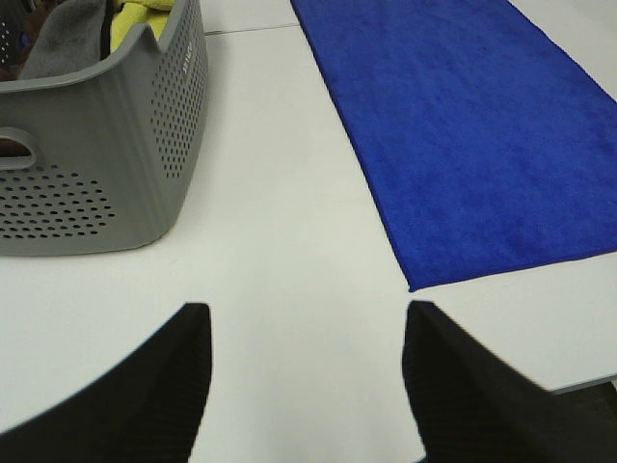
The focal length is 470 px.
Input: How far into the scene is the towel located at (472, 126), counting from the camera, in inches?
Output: Estimated at 21.7 in.
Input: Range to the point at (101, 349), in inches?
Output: The depth is 15.1 in.
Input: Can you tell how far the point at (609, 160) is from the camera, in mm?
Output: It's 514 mm away.
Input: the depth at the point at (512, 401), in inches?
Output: The point at (512, 401) sits about 3.0 in away.
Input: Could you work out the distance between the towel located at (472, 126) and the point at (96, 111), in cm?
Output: Around 40.3 cm.
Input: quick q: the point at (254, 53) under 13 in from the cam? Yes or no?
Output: No
